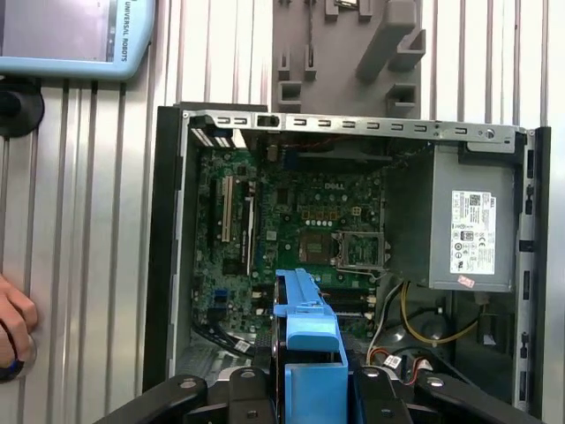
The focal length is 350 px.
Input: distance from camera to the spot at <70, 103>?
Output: 49.0 centimeters.
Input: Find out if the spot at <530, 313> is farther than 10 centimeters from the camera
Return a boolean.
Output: True
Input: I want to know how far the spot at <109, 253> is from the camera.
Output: 48.5 centimeters.
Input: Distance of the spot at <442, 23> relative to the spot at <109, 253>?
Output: 57.5 centimeters.
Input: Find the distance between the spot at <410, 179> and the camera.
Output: 38.7 centimeters.
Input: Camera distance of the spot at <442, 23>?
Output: 49.8 centimeters.
